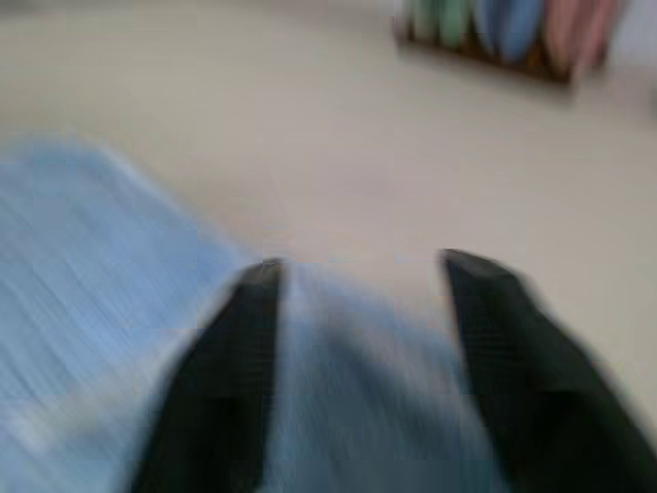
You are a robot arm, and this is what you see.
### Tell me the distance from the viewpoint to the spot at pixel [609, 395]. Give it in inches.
2.5 in

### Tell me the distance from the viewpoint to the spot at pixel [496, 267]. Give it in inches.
3.4 in

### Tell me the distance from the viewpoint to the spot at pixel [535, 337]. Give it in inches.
2.6 in

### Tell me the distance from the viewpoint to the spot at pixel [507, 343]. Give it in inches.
2.8 in

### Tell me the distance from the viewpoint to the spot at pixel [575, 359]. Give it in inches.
2.6 in

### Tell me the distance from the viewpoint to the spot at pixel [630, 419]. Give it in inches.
2.5 in

